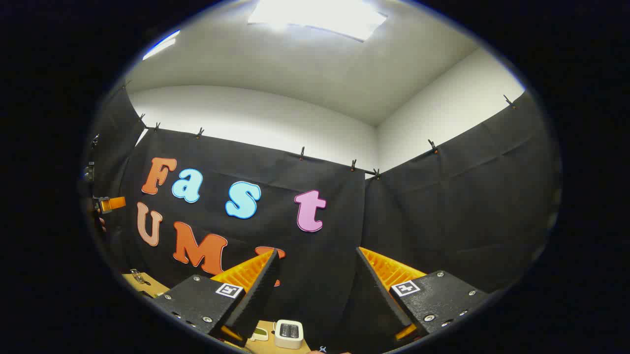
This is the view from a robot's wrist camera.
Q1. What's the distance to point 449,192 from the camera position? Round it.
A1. 0.46 m

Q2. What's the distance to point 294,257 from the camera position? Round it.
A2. 0.66 m

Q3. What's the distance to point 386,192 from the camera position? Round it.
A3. 0.84 m

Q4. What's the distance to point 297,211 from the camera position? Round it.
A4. 0.76 m

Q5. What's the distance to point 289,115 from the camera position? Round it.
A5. 1.81 m

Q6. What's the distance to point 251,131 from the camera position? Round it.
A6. 1.59 m

